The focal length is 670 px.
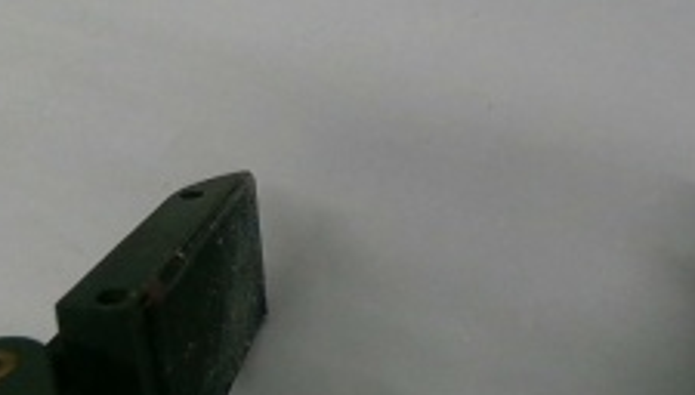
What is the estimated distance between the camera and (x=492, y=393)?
3.83 inches

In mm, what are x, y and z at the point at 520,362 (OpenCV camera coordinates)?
(26, 25, 99)

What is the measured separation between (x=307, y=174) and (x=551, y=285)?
4.5 centimetres

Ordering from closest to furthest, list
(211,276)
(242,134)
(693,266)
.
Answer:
(211,276), (693,266), (242,134)

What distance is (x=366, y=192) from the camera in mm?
115

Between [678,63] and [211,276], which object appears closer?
[211,276]

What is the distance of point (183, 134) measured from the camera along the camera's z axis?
4.89 inches

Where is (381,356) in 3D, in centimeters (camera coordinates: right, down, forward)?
(0.5, 2.4, 10.2)

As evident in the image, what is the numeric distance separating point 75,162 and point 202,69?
2.8 cm

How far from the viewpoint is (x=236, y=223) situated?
85 mm

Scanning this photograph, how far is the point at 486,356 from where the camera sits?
3.93 inches

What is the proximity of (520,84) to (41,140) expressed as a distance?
0.283ft

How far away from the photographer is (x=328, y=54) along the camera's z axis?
129mm

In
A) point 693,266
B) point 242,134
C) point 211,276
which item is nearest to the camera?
point 211,276

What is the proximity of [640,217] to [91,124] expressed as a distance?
3.85 inches

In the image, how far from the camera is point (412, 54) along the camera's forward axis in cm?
12.7

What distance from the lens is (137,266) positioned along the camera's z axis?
7.0 centimetres

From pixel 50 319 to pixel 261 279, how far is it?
1.28 inches

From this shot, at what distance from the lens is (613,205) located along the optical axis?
10.8cm

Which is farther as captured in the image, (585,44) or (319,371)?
(585,44)

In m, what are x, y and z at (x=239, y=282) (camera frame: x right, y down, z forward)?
(-0.013, 0.011, 0.086)
